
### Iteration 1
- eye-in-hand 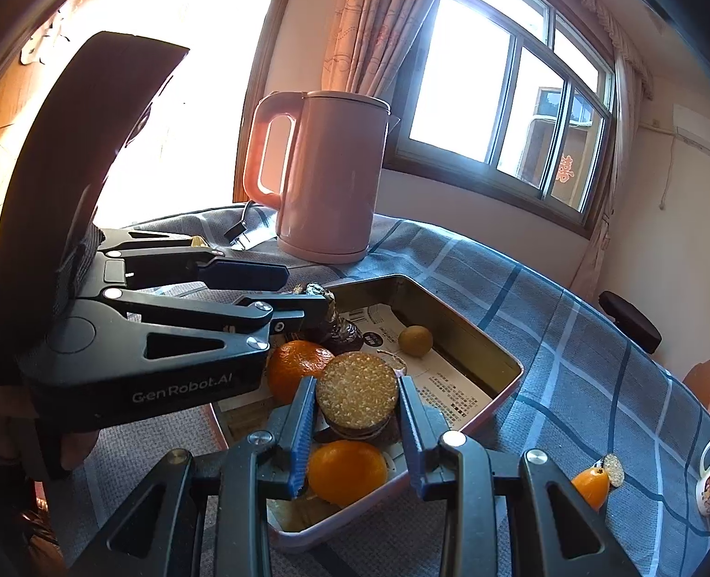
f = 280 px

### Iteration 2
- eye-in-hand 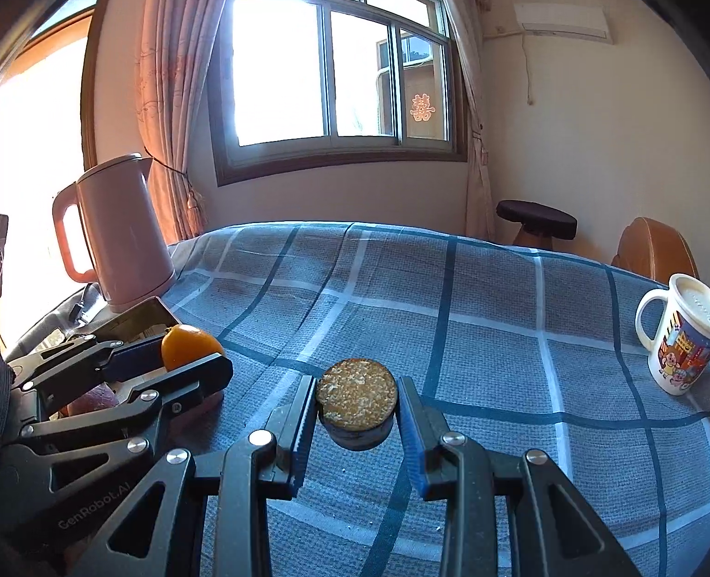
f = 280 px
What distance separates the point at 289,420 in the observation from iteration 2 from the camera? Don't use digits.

eighty-four millimetres

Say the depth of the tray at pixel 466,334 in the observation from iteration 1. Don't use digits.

two hundred nineteen millimetres

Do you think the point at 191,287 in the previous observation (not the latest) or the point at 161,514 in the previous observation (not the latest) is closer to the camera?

the point at 161,514 in the previous observation (not the latest)

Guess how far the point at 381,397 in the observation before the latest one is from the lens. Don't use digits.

one hundred three millimetres

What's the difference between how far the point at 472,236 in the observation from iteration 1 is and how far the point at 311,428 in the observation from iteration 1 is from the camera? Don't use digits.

one thousand two hundred forty-nine millimetres

